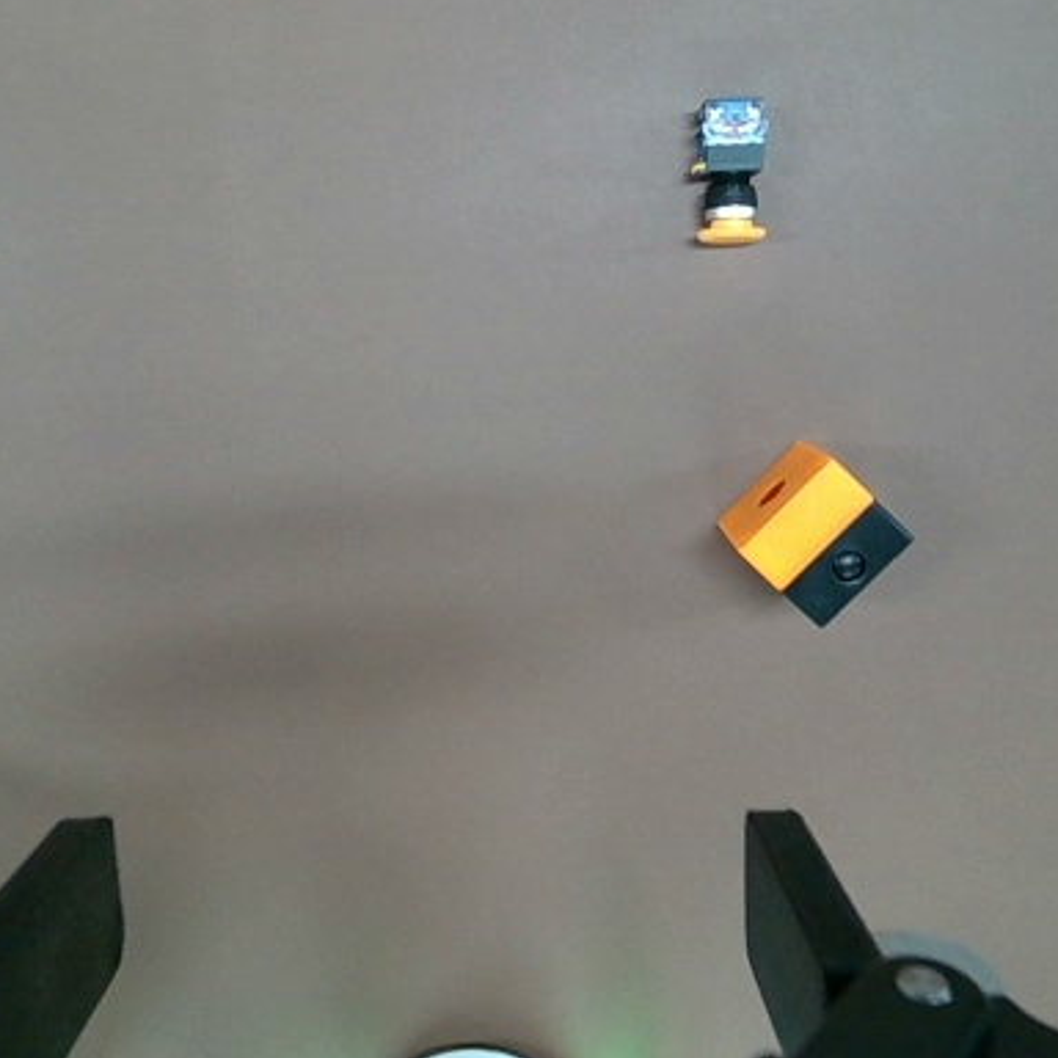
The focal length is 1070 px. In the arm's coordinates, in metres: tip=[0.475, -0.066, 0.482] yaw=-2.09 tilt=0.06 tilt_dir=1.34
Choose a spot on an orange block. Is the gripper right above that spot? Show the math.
Orange block: pixel (805, 502)
Spot straight below the gripper: (524, 437)
Error right in the picture ≈ 0.152 m
Error up in the picture ≈ -0.027 m
Picture right, in the arm's axes = (cos(yaw), sin(yaw)) = (cos(-2.09), sin(-2.09)) = (-0.496, -0.868)
Picture up, in the arm's axes = (-sin(yaw), cos(yaw)) = (0.868, -0.496)
Move = error right × picture right + error up × picture up = 0.152 × (-0.496, -0.868) + (-0.027) × (0.868, -0.496) = (-0.099, -0.119) m
Goal = tip + move = (0.475, -0.066) + (-0.099, -0.119) = (0.376, -0.185) m
Distance to move = √((-0.099)² + (-0.119)²) = 0.155 m
Lined up (within 0.02 m)? 0.155 ≥ 0.02, so no
